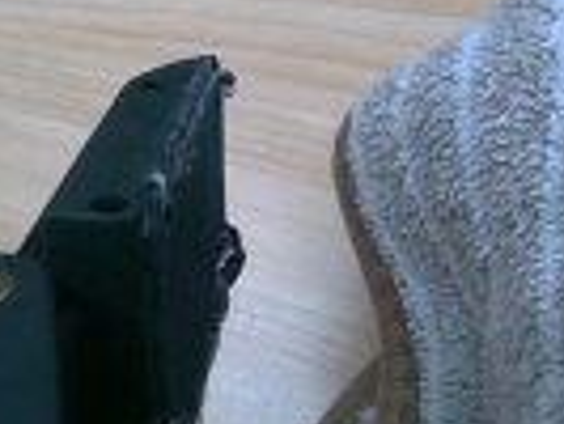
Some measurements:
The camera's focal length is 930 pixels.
Could you check which is nearer to the camera, point (142,387) or the cloth located at (549,294)?
1. point (142,387)
2. the cloth located at (549,294)
1. point (142,387)
Which one is farther, camera-wise: point (273,396) or point (485,231)?
1. point (273,396)
2. point (485,231)
1. point (273,396)
is the camera less than 36 centimetres away from point (303,167)
1. Yes
2. No
1. Yes
please estimate depth for point (561,184)
1. 11 centimetres
2. 19 centimetres
1. 11 centimetres
i need the depth for point (103,341)
1. 5 centimetres
2. 12 centimetres
3. 3 centimetres
4. 8 centimetres
4. 8 centimetres
Checking: how far is point (239,222) from my camera right now?
1. 20 centimetres
2. 11 centimetres
3. 38 centimetres
1. 20 centimetres
Please estimate how far point (103,341) lies from the cloth located at (549,294).
1. 5 centimetres
2. 11 centimetres
3. 17 centimetres
4. 7 centimetres
1. 5 centimetres
